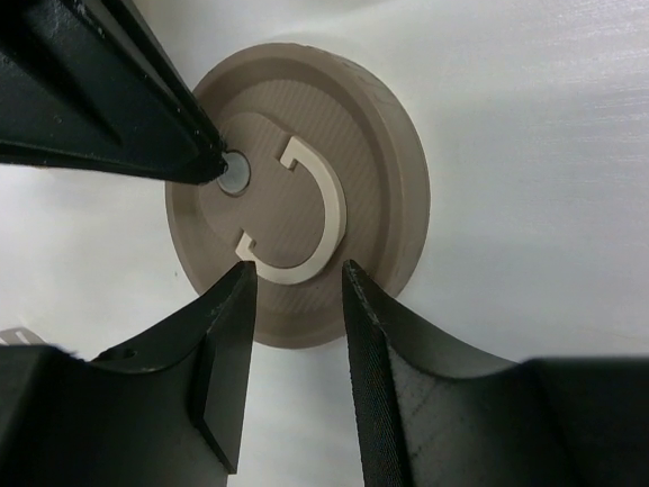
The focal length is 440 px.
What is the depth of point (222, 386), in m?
0.088
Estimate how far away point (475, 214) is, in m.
0.141
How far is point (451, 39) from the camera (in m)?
0.139
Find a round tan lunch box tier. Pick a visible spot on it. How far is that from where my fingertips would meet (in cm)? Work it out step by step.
Where the fingertips would meet: pixel (297, 274), depth ≈ 14.9 cm
Round tan lunch box tier: pixel (270, 93), depth ≈ 16.5 cm
Ahead = object depth − fingertip depth = 16.5 − 14.9 = 1.6 cm
Right of the fingertips ≈ -1.0 cm
Down from the fingertips ≈ -6.6 cm
Distance = √(ahead² + right² + down²) = √(1.6² + (-1.0)² + (-6.6)²) = 6.9 cm
